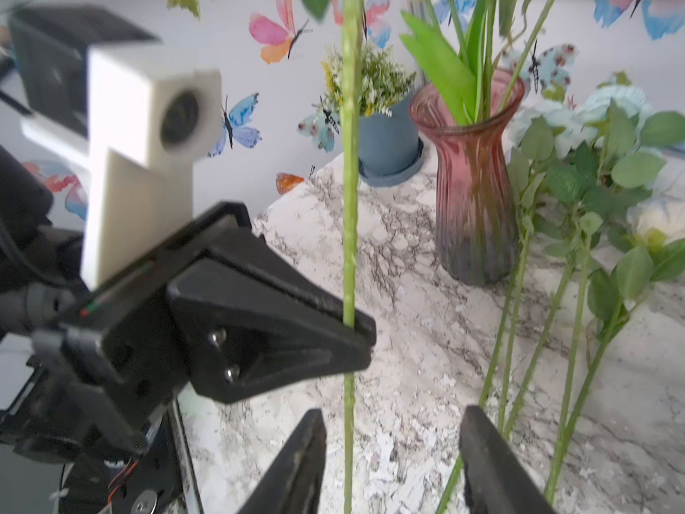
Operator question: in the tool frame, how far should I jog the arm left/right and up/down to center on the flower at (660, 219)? right: 11.3 inches / down: 1.7 inches
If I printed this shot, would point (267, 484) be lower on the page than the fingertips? yes
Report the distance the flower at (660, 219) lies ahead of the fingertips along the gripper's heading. ~10.0 inches
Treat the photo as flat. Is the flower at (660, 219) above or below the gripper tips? above
